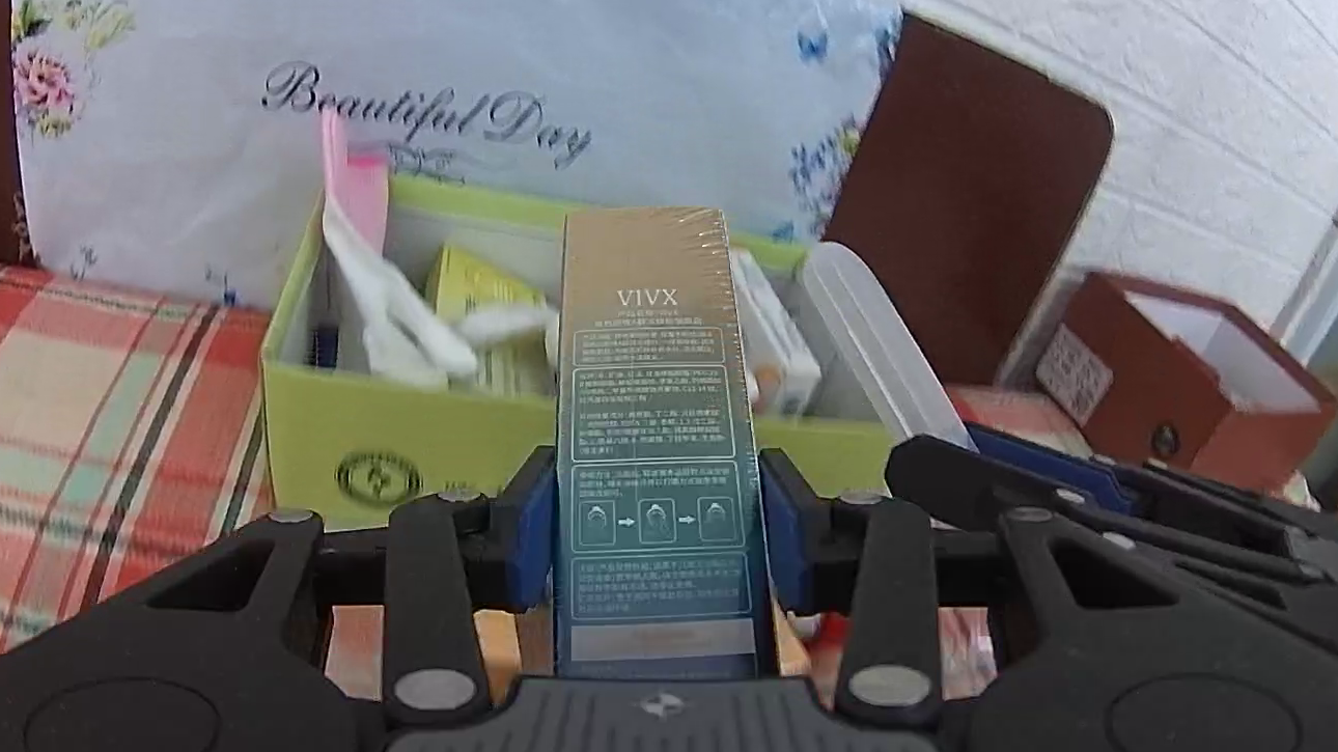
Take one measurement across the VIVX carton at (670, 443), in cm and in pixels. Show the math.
True span ≈ 3.6 cm
Endpoints: (555, 446), (755, 442)
Span in the image = sqrt((755 - 555)^2 + (446 - 442)^2) = 200 px
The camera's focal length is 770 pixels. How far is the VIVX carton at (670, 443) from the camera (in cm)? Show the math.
Distance = focal length * true span / span in the image = 770 * 3.6 / 200 = 13.9 cm
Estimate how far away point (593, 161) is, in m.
0.411
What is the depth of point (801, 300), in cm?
45.2
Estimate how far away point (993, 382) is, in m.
0.587
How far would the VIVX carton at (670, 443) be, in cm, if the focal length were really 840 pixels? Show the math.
Distance = focal length * true span / span in the image = 840 * 3.6 / 200 = 15.1 cm
